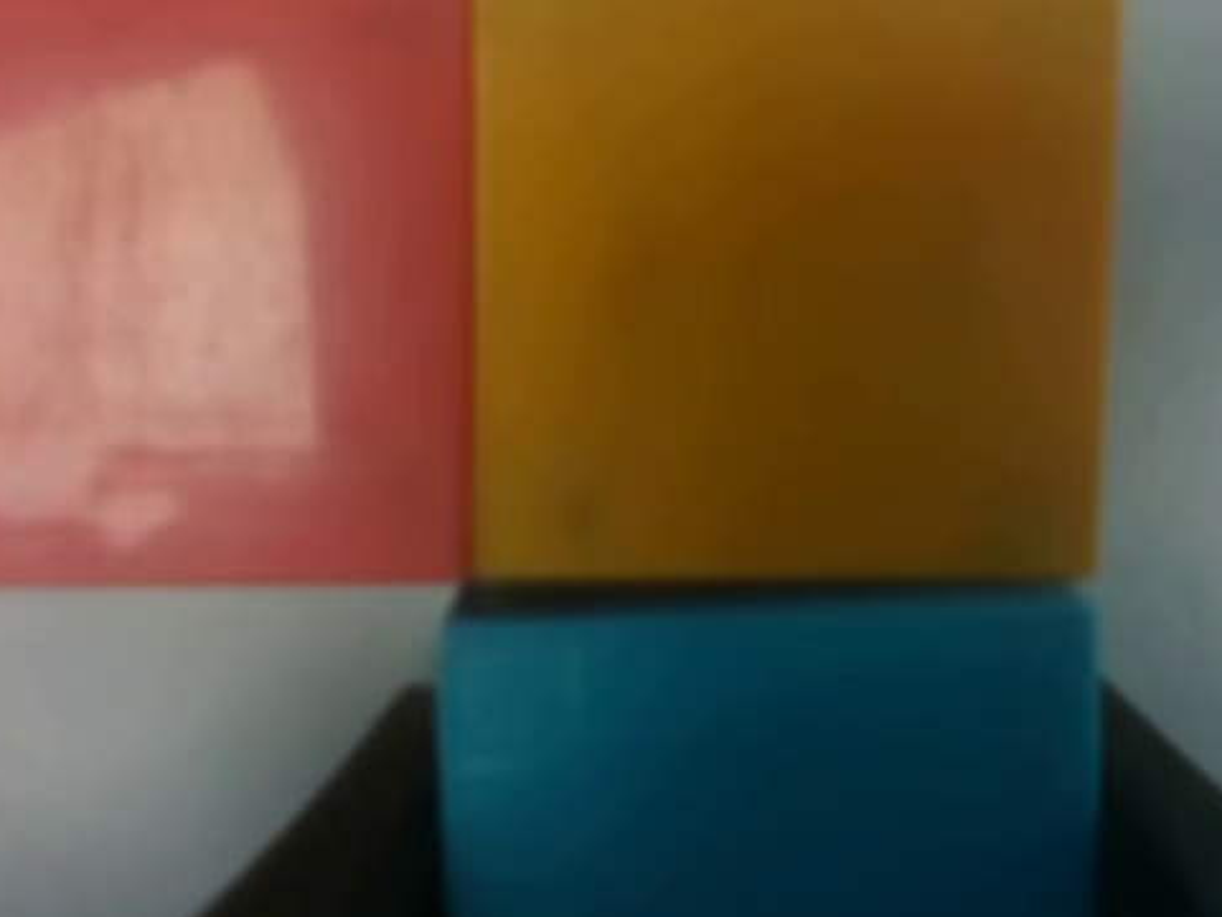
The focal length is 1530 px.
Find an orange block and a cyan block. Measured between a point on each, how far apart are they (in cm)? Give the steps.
Orange block: at (791, 240), depth: about 9.7 cm
Cyan block: at (765, 773), depth: about 10.1 cm
Gap across the image: about 3.5 cm
Depth gap = 10.1 - 9.7 = 0.4 cm
Straight-line distance = sqrt(gap across the image^2 + depth gap^2) = sqrt(3.5^2 + 0.4^2) = 3.5 cm
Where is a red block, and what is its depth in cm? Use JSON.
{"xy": [156, 222], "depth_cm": 9.6}
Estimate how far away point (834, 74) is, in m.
0.097
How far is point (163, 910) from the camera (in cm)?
11.2
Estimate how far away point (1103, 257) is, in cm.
10.0
